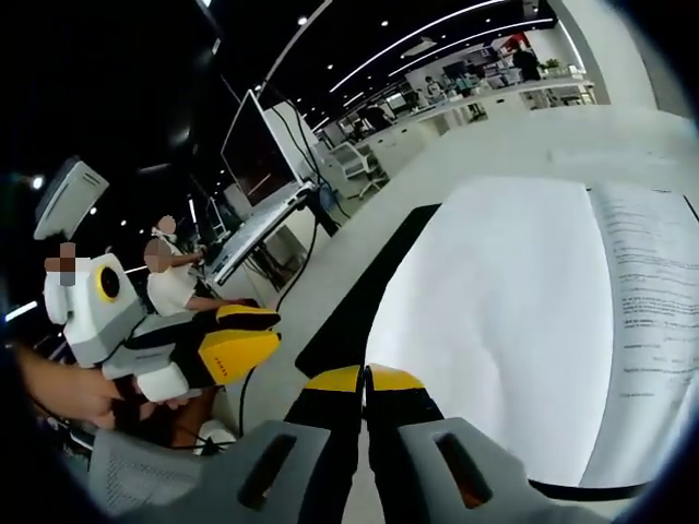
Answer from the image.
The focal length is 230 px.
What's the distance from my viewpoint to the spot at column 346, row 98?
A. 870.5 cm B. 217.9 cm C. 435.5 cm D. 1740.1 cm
C.

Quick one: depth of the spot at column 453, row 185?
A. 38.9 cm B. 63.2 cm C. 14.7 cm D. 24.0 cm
A.

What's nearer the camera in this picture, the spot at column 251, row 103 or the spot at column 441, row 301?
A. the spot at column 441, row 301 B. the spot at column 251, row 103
A.

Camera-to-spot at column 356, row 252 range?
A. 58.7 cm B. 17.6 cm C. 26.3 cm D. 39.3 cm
D.

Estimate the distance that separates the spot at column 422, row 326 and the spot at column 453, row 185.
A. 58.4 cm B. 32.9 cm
B.

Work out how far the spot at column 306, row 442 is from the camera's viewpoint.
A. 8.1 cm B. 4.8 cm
B.

